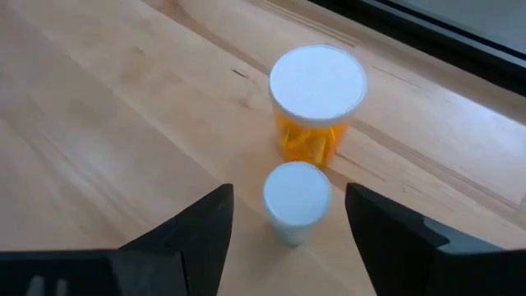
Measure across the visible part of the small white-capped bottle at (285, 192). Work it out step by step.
True size ≈ 2.9 cm
Endpoints: (266, 178), (321, 220)
Apparent size = √((321 - 266)² + (220 - 178)²) = 69 px
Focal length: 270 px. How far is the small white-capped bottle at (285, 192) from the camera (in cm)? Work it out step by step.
Distance = focal length · true size / apparent size = 270 · 2.9 / 69 = 11.3 cm
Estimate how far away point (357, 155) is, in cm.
17.3
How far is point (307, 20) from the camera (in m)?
0.235
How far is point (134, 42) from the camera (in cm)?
23.4
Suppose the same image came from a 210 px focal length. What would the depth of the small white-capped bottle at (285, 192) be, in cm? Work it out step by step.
Distance = focal length · true size / apparent size = 210 · 2.9 / 69 = 8.8 cm
